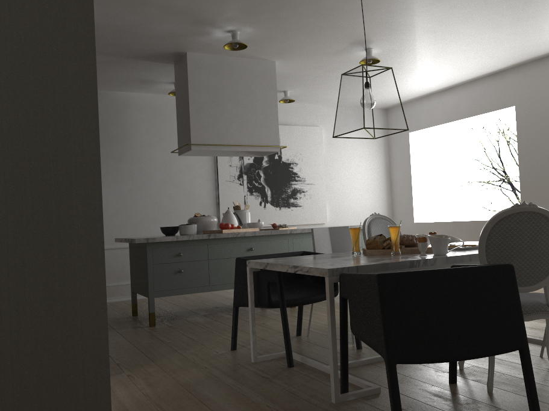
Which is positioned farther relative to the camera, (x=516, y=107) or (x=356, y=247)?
(x=516, y=107)

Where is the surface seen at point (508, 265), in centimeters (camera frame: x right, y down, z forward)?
(89, 23, 203)

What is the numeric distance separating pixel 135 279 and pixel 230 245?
90cm

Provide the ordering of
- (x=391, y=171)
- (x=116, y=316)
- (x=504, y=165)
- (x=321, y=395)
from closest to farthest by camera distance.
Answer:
(x=321, y=395) < (x=116, y=316) < (x=504, y=165) < (x=391, y=171)

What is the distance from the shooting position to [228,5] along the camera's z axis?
3872 millimetres

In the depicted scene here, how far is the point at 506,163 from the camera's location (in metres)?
6.51

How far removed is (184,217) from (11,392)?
577 cm

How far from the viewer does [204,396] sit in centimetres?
249

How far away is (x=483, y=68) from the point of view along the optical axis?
5.91 meters

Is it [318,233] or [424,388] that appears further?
[318,233]

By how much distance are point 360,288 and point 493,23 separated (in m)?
3.41

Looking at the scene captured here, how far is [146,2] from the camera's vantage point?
374cm

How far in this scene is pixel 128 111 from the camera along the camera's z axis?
20.2 feet

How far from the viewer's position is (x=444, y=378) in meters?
2.55

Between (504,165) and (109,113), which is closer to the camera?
(109,113)

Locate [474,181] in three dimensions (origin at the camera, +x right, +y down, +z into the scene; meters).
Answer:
(2.61, -0.31, 6.96)

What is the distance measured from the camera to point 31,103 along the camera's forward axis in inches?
27.5

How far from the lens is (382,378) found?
2.61m

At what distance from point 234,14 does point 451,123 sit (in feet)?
12.4

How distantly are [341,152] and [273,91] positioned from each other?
246 cm

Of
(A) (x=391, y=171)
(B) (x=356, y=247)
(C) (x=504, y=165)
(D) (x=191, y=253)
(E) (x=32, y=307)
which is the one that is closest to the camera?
(E) (x=32, y=307)

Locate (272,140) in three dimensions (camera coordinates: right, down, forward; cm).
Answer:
(-2, -63, 520)

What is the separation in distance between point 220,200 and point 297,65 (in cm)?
198
